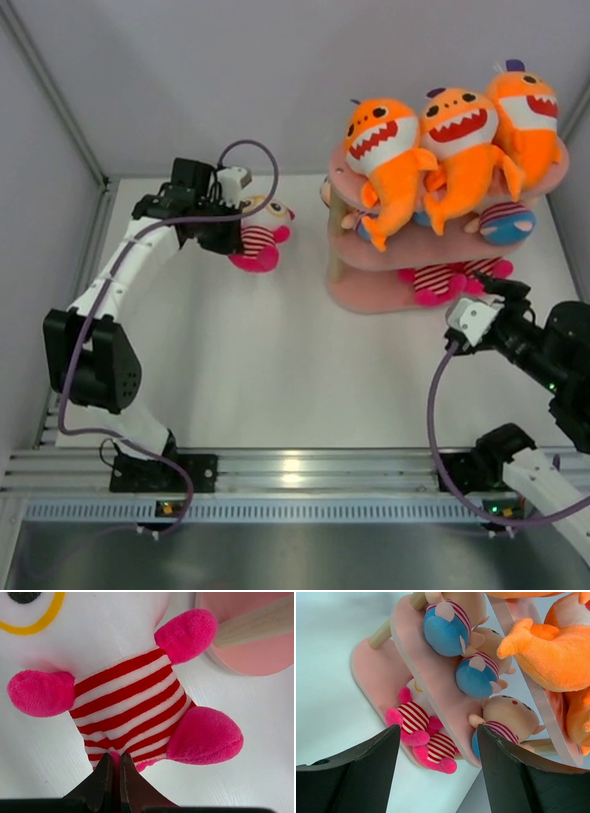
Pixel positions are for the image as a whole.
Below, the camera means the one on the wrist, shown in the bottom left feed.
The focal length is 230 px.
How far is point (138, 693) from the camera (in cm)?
13.2
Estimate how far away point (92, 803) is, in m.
0.072
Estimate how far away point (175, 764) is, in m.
0.341
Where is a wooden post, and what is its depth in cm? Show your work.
Pixel: (253, 623)
Edges: (254, 610), (261, 639)
Size in the image = √((261 - 254)² + (639 - 610)²) = 30 px
Physical size ≈ 2.8 cm
Depth = focal length × physical size / size in the image = 230 × 2.8 / 30 = 21.5 cm
